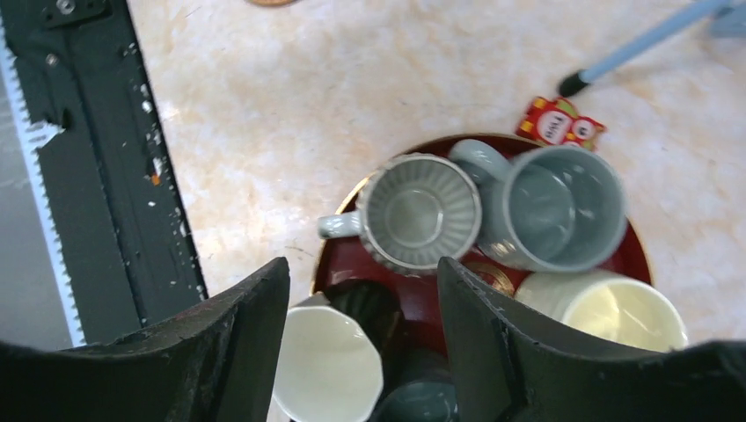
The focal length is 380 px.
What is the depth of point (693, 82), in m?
0.366
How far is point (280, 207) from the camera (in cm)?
36.2
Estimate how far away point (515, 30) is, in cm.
37.0
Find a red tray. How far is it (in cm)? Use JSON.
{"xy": [346, 261], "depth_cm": 35.5}
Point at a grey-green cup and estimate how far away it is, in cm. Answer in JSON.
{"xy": [550, 192], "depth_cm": 34.6}
